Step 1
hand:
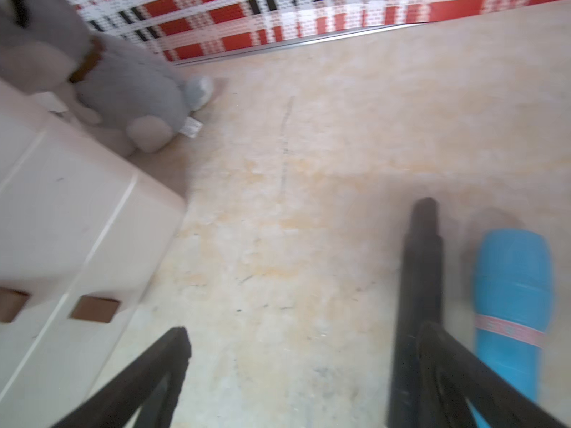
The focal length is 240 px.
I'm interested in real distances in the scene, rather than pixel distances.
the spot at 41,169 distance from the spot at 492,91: 42.6 cm
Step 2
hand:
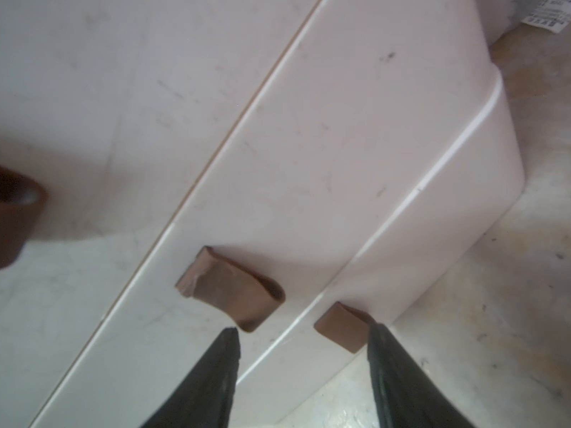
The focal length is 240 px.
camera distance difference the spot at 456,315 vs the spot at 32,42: 9.0 cm
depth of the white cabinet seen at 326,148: 7.5 cm
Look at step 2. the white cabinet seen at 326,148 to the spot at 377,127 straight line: 1.8 cm
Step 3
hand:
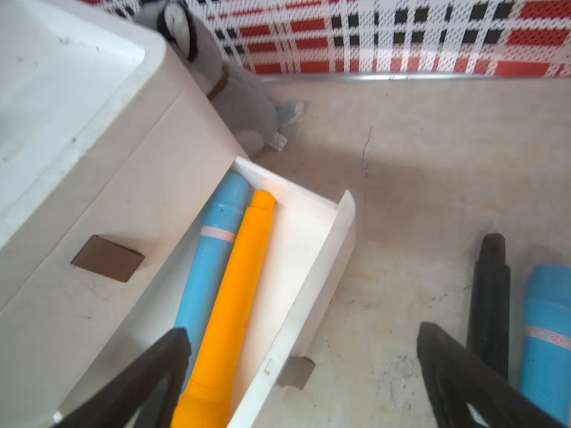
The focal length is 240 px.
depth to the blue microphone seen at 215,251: 25.2 cm
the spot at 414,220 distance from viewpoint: 31.5 cm
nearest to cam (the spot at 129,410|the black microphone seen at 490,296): the spot at 129,410
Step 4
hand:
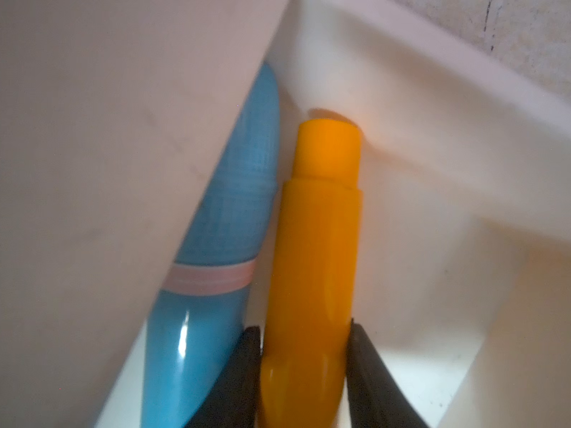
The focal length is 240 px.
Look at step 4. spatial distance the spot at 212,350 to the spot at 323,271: 4.7 cm
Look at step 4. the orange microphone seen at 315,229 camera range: 8.6 cm
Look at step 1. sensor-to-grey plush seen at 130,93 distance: 32.4 cm
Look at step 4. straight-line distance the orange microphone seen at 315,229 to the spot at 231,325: 4.5 cm
